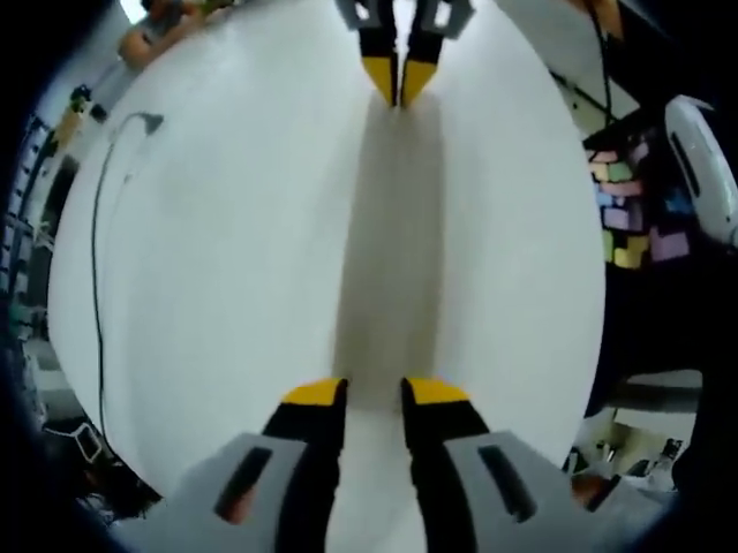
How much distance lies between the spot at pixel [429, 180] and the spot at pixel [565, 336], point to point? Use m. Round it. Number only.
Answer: 0.17
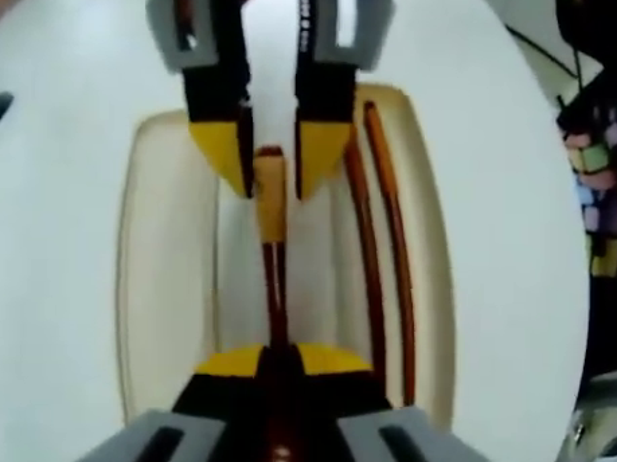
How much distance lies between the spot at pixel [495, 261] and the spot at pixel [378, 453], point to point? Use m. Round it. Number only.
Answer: 0.15
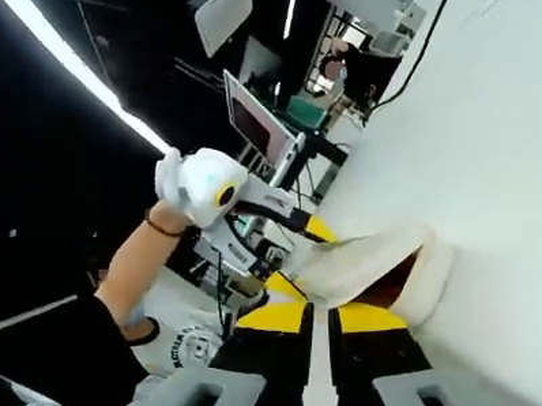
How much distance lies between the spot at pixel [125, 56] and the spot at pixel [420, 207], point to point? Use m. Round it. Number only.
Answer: 0.81
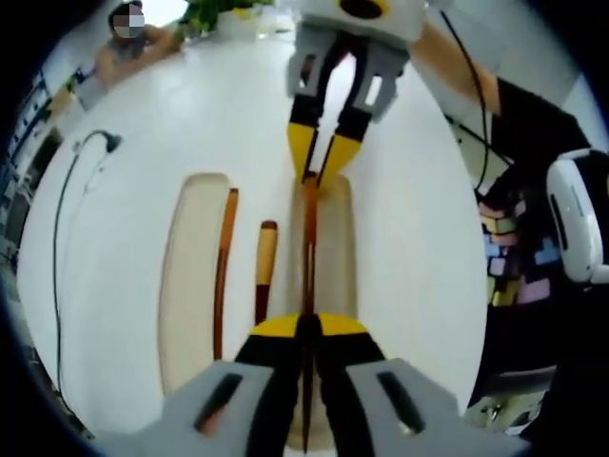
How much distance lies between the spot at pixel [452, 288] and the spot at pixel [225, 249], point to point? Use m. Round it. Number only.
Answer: 0.22
